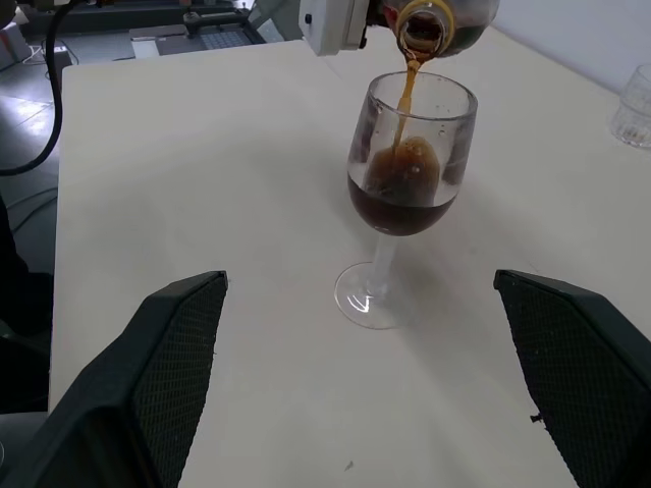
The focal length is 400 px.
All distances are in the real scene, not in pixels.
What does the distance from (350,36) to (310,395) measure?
9.17 inches

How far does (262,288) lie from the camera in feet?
1.099

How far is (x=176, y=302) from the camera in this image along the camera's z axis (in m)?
0.075

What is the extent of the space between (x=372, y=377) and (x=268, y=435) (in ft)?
0.270

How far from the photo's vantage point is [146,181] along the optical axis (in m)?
0.419

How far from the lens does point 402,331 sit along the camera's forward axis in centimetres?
31.7

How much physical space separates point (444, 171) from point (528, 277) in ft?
0.428

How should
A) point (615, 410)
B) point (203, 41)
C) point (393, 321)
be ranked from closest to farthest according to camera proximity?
point (615, 410)
point (393, 321)
point (203, 41)

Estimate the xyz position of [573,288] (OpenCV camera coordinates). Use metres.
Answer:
(0.050, 0.009, 0.081)

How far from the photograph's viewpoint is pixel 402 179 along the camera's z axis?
0.702ft

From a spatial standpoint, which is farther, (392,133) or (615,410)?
(392,133)

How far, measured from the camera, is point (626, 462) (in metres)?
0.063

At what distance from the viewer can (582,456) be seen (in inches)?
2.82

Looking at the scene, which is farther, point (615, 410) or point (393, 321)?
point (393, 321)

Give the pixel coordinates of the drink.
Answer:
(408, 90)

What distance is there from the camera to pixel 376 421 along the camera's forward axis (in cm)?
26.7

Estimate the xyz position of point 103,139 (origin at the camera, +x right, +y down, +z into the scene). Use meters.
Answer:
(-0.262, -0.124, 0.467)

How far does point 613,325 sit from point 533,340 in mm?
20
